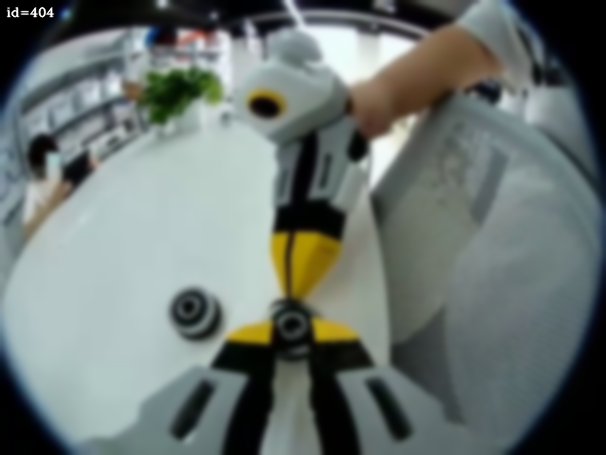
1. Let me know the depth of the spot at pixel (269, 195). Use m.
0.266 meters, roughly.
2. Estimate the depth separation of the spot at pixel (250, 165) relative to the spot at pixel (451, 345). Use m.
It's 0.238 meters deeper.
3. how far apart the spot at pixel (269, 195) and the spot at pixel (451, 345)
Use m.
The distance is about 0.267 meters.
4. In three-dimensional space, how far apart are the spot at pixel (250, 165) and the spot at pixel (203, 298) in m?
They're about 0.267 meters apart.
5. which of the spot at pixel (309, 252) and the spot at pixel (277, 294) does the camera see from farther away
Farther: the spot at pixel (277, 294)
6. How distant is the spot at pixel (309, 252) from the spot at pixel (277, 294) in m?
Straight line: 0.059 meters.
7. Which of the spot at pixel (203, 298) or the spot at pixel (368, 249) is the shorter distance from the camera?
The spot at pixel (203, 298) is closer.
